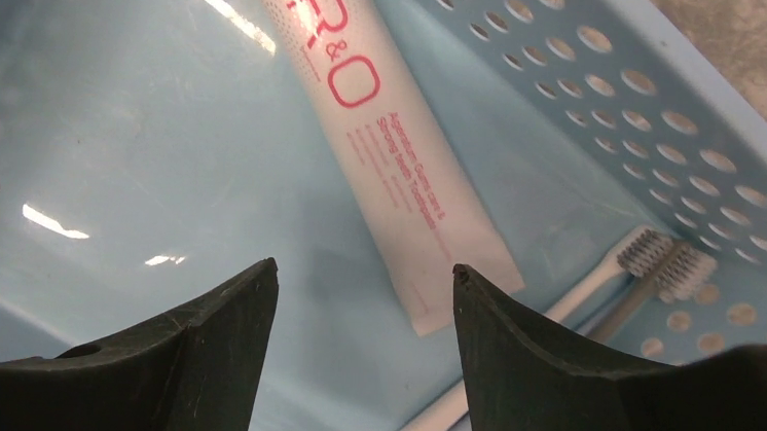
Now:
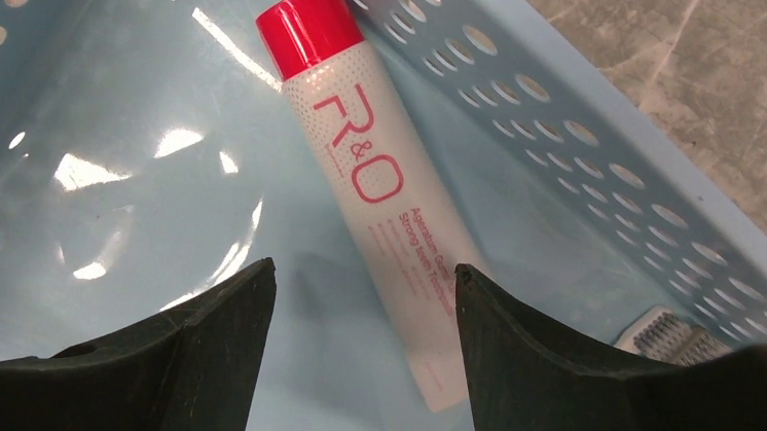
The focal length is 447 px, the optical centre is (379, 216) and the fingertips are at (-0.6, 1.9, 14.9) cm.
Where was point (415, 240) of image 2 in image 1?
[394, 147]
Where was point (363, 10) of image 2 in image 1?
out of view
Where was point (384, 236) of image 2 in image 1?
[362, 142]
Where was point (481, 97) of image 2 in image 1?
out of view
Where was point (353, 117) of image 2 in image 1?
[327, 15]
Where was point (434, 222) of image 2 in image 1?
[414, 132]
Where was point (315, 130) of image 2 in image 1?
[289, 31]
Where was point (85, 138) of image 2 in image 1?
[62, 59]
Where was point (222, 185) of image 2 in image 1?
[203, 106]
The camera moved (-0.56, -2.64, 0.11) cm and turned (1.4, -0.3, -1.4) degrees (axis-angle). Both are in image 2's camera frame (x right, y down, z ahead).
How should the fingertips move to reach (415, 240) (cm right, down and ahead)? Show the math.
In image 1: (394, 147)
Lens distortion: small
With the camera's turn undone = (394, 147) rotated by (-1.4, 0.3, 1.4) degrees = (398, 159)
Shift in y = 159 - 240 = -81 px
Pixels from centre = 159 - 216 = -57 px
Depth = (focal length * move down - pixels from centre * move ahead) / shift = (447 * (-2.64) - (-57) * 0.11) / (-81) = (-1180.08 - (-6.27)) / (-81) = -1173.81 / (-81) = 14.5 cm
Right of the camera = (x - centre x) * depth / focal length = (415 - 379) * 14.5 / 447 = 1.2 cm
Down from the camera = (y - centre y) * depth / focal length = (240 - 216) * 14.5 / 447 = 0.8 cm
From the fingertips = (right, down, depth) - fingertips = (1.2, 0.8, 14.5) - (-0.6, 1.9, 14.9) = (1.8, -1.1, -0.4) cm
Would closing now pinch that exact spot? maybe
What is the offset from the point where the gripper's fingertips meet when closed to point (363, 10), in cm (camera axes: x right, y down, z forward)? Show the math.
In image 1: out of view, so can't triangulate
Depth: about 13.7 cm
Right of the camera = (x - centre x) * depth / focal length = (363 - 379) * 13.7 / 447 = -0.5 cm
Down from the camera = (y - centre y) * depth / focal length = (10 - 216) * 13.7 / 447 = -6.3 cm
From the fingertips = (right, down, depth) - fingertips = (-0.5, -6.3, 13.7) - (-0.6, 1.9, 14.9) = (0.1, -8.2, -1.2) cm
Would closing now pinch that exact spot? no
